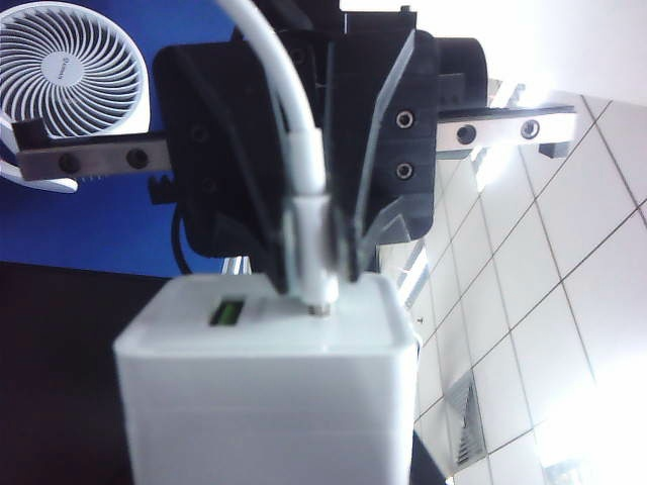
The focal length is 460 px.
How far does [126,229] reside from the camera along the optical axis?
0.72 metres

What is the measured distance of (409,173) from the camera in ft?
0.48

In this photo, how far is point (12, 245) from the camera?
680 mm

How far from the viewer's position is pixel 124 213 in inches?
29.02

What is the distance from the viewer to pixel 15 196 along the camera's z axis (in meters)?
0.72

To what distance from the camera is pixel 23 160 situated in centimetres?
15.1

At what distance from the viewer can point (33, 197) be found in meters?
0.73
